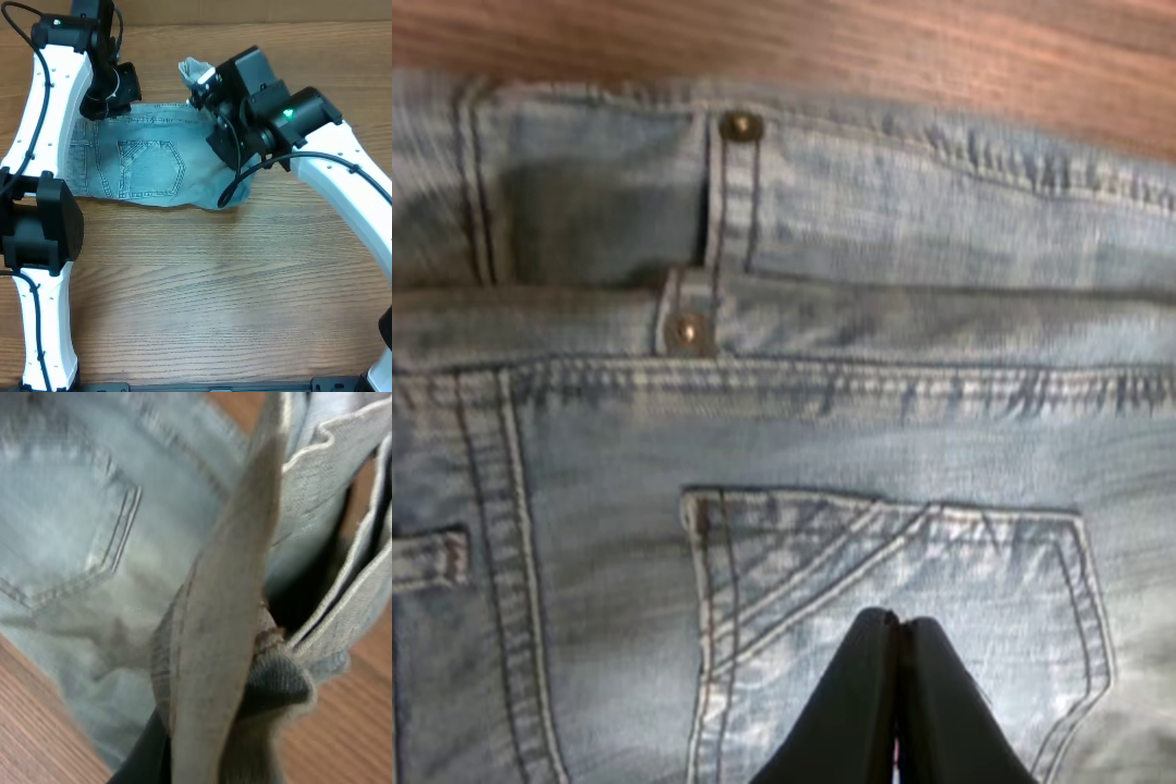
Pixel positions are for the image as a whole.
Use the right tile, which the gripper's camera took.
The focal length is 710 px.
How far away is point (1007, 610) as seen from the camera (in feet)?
0.643

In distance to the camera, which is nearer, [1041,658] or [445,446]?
[445,446]

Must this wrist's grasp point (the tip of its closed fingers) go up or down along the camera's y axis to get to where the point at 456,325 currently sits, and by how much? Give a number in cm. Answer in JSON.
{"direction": "up", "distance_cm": 4.6}

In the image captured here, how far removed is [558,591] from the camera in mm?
171

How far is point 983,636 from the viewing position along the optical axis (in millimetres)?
197

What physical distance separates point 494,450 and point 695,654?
0.243ft

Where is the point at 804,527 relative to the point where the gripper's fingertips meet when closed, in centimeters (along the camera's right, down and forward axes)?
(-0.9, 0.0, 8.8)

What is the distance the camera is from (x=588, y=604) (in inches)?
6.88

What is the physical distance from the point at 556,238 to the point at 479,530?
0.066m

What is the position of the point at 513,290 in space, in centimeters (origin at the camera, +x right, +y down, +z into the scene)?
(-5.1, -2.0, 14.7)

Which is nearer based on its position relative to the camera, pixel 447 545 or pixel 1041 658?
pixel 447 545

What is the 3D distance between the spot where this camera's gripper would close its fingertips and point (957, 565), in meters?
0.102

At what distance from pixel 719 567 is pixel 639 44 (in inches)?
4.96

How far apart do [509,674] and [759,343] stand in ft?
0.315

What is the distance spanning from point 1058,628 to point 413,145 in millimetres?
203

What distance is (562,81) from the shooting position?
0.567 feet

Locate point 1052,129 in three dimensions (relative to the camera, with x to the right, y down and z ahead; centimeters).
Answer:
(7.2, -7.1, 18.1)

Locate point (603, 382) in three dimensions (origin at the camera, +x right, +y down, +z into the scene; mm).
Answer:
(-35, -2, 149)

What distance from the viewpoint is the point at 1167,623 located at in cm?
21.5

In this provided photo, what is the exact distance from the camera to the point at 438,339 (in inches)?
5.58

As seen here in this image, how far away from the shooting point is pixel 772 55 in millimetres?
173

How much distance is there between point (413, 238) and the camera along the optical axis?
0.165 m

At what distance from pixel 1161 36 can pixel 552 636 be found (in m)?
0.217

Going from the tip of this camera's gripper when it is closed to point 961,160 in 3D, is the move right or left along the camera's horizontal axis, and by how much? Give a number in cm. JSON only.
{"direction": "right", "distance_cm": 3.2}
